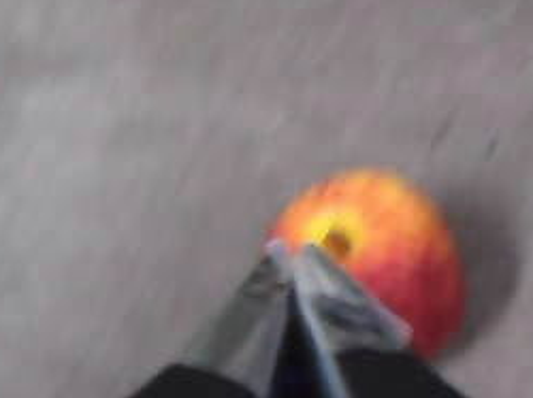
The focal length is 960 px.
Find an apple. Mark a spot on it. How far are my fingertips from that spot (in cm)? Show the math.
Where the fingertips would meet: pixel (293, 275), depth: about 13.4 cm
Apple: pixel (374, 247), depth: about 33.7 cm
Forward = object depth - fingertip depth = 33.7 - 13.4 = 20.3 cm
Right of the fingertips: about 2.8 cm
Down from the fingertips: about 3.0 cm
Straight-line distance = sqrt(forward^2 + right^2 + down^2) = sqrt(20.3^2 + 2.8^2 + 3.0^2) = 20.7 cm
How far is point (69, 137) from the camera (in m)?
0.521
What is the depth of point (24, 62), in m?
0.575
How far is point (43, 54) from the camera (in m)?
0.573
